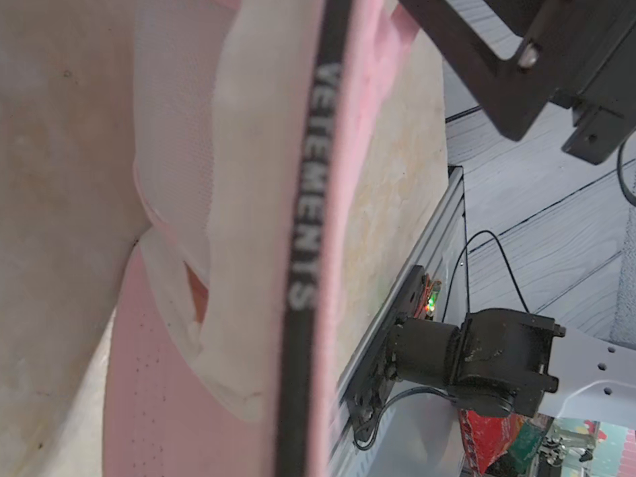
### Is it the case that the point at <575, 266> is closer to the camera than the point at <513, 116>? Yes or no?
No.

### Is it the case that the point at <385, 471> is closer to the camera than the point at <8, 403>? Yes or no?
No.

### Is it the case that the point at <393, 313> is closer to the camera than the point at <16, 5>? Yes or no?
No.

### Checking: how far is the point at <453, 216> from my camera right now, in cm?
66.5

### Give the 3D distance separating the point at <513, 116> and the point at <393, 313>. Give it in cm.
33.5

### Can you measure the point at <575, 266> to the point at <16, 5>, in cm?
75.9

